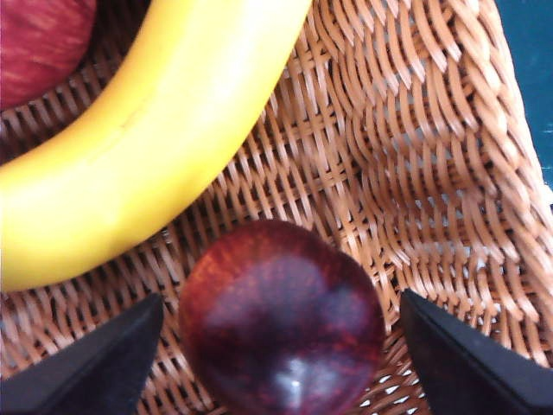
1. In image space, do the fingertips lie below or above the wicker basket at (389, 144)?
below
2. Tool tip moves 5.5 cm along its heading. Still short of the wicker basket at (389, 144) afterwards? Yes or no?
no
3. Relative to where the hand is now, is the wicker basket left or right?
right
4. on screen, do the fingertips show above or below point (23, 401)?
above
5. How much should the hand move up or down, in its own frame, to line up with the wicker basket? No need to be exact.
4 cm up
